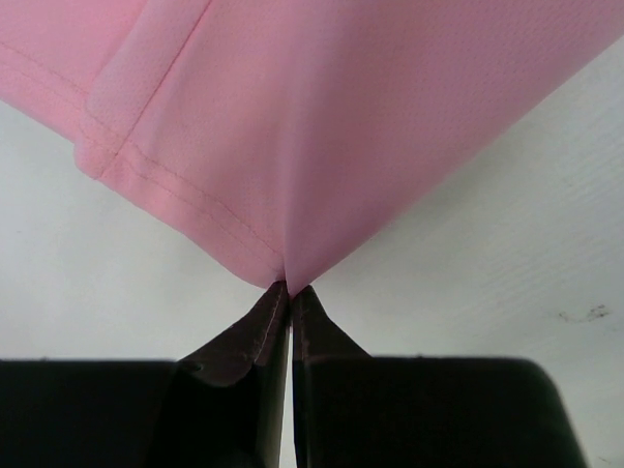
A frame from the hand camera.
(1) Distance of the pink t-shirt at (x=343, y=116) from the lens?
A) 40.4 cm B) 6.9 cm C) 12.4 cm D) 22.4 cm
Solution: C) 12.4 cm
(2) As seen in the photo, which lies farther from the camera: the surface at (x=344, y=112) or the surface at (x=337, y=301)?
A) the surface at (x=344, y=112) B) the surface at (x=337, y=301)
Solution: B) the surface at (x=337, y=301)
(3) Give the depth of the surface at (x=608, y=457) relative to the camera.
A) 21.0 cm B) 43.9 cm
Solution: A) 21.0 cm
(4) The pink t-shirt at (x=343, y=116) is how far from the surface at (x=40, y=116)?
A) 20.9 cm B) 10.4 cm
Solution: B) 10.4 cm
